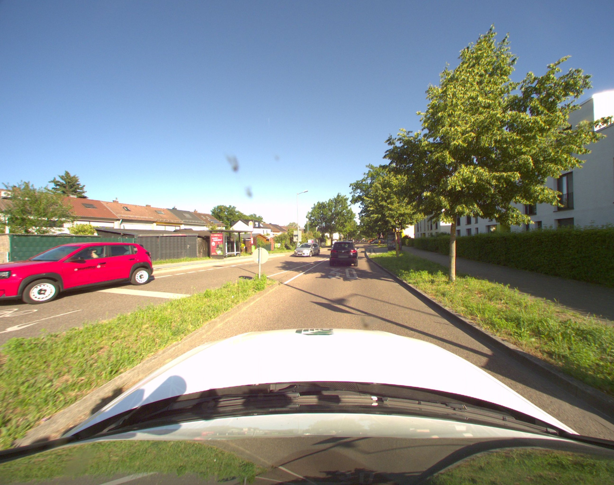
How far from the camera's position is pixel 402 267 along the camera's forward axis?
11143 millimetres

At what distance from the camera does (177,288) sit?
755 cm

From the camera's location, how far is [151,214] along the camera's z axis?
126ft

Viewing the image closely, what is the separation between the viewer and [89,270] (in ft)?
22.3

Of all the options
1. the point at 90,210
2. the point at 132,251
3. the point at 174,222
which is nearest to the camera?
the point at 132,251

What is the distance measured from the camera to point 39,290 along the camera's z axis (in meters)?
5.78

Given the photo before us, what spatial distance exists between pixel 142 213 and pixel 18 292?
1501 inches

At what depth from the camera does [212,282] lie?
842 centimetres

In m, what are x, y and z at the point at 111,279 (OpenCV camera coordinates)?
(-6.43, 1.22, 7.38)

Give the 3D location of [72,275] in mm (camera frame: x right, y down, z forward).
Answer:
(-6581, 934, 6334)

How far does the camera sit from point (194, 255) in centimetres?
1838

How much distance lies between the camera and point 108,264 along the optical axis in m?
7.25

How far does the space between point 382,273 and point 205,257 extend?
14376mm

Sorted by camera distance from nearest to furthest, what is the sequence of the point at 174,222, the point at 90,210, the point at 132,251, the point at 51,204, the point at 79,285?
the point at 79,285, the point at 132,251, the point at 51,204, the point at 90,210, the point at 174,222

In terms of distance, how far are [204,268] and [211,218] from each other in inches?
1625

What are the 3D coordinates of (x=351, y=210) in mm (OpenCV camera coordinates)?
(9740, -7438, 56203)

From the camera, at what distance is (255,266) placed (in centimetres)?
1447

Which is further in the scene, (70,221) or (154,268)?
(70,221)

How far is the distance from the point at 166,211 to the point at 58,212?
943 inches

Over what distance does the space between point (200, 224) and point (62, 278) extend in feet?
138

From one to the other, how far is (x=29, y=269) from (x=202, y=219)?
44.4m

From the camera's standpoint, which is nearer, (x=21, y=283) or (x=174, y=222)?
(x=21, y=283)

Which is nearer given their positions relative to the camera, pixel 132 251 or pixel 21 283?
pixel 21 283
